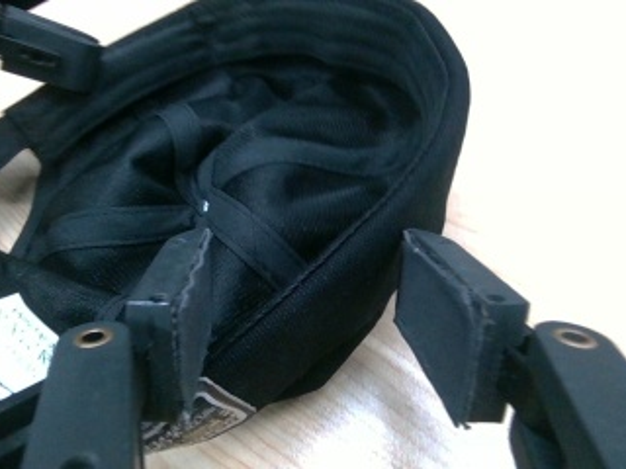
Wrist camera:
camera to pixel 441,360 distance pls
84 millimetres
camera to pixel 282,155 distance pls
154 millimetres
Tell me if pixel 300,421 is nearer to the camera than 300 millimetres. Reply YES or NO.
YES
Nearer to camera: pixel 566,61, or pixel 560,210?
Pixel 560,210
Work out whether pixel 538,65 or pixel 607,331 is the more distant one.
Pixel 538,65
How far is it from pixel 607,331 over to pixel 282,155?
119 millimetres
